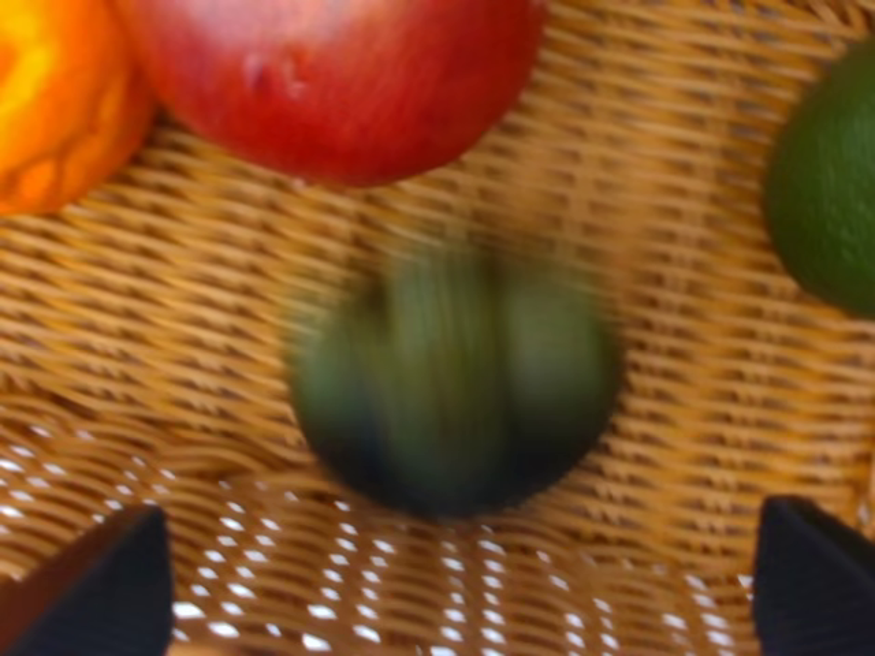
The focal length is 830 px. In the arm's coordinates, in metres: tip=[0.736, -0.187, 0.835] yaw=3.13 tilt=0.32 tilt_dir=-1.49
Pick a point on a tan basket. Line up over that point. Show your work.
Tan basket: at (146, 294)
Where the gripper would land: (447, 411)
Offset right in the picture ≈ -0.078 m
Offset up in the picture ≈ 0.030 m
Picture right, in the arm's axes = (cos(yaw), sin(yaw)) = (cos(3.13), sin(3.13)) = (-1.000, 0.012)
Picture up, in the arm's axes = (-sin(yaw), cos(yaw)) = (-0.012, -1.000)
Move = offset right × picture right + offset up × picture up = -0.078 × (-1.000, 0.012) + 0.030 × (-0.012, -1.000) = (0.078, -0.031) m
New position = tip + move = (0.736, -0.187) + (0.078, -0.031) = (0.814, -0.218) m
Distance to move = √(0.078² + (-0.031)²) = 0.084 m
Lined up before the move (within 0.02 m)? 0.084 ≥ 0.02, so no
